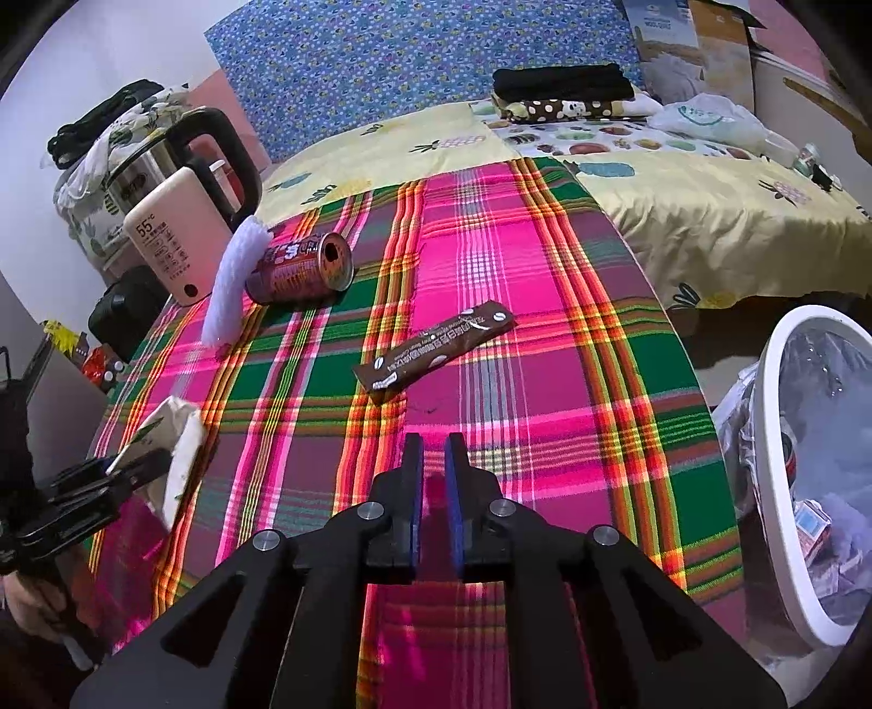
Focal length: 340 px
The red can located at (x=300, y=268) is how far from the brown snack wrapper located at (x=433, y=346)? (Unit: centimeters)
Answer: 11.7 cm.
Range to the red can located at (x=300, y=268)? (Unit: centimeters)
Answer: 22.2 cm.
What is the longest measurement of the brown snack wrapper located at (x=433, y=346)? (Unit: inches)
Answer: 3.6 in.
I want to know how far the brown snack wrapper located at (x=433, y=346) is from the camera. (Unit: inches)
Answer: 7.2 in.
